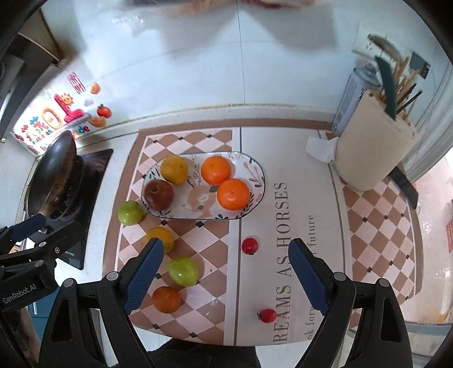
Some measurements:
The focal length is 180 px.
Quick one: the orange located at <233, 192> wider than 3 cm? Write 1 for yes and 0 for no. 1
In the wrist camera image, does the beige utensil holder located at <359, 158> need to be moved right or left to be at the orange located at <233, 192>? left
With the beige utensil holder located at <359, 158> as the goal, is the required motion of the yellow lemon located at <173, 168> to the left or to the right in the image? right
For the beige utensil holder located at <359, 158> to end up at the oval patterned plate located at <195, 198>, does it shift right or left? left
